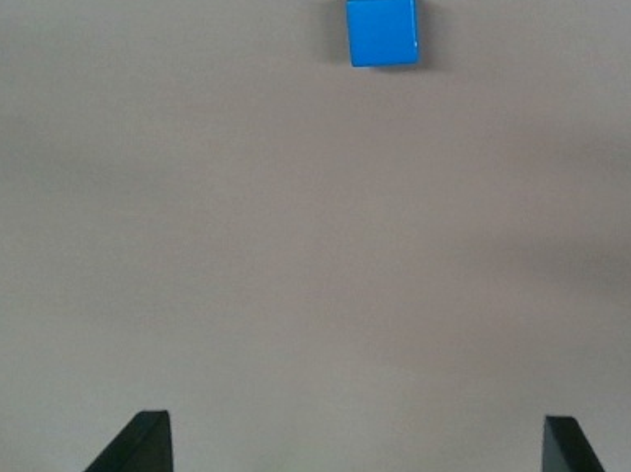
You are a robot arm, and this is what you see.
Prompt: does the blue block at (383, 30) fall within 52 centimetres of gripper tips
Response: Yes.

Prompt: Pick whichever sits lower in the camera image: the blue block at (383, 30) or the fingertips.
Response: The fingertips.

